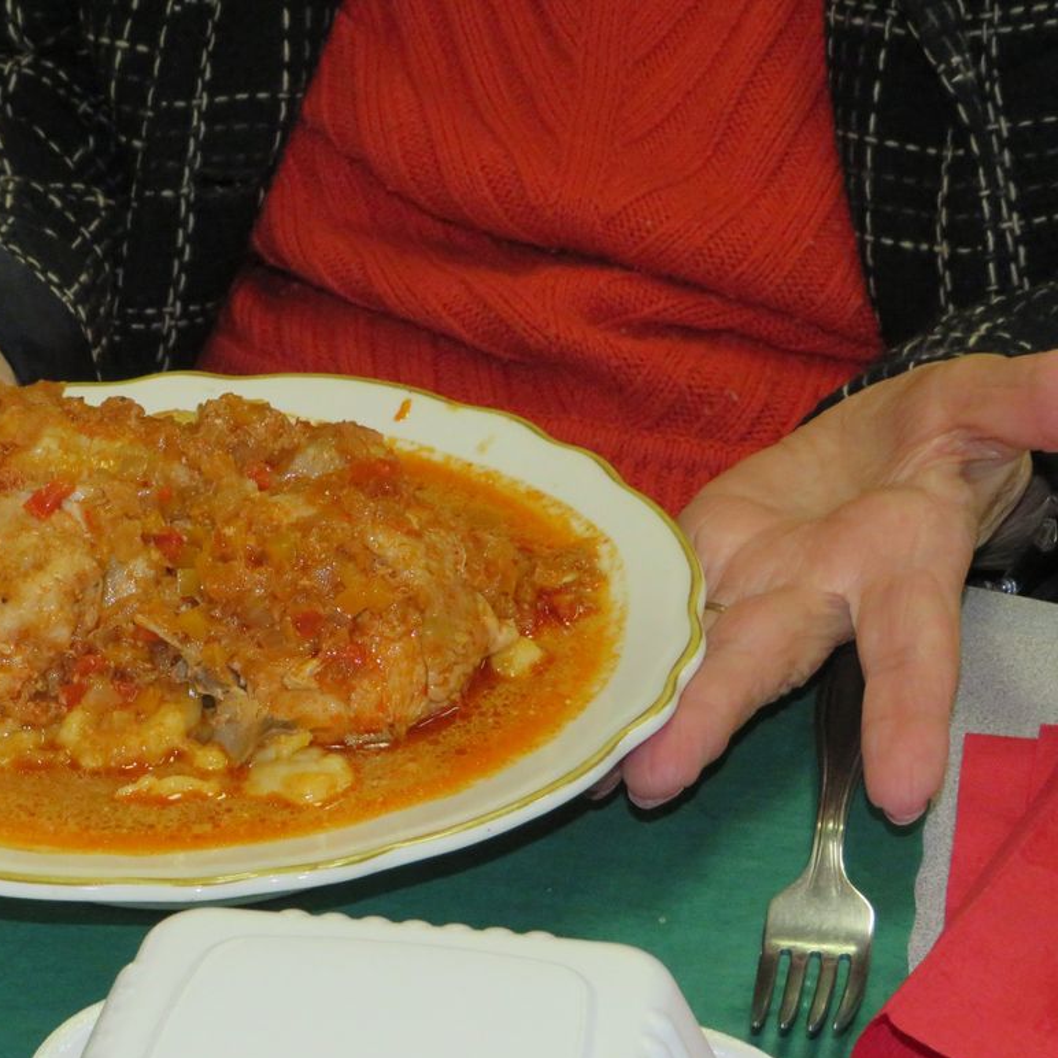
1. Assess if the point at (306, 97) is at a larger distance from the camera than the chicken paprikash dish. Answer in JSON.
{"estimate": true}
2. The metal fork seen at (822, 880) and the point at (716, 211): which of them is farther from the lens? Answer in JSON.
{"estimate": "point at (716, 211)"}
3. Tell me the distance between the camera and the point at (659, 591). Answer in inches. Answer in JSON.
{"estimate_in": 28.3}
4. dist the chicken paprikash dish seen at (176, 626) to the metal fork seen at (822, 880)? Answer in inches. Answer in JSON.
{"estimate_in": 7.0}
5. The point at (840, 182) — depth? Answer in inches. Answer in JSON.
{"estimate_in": 34.6}
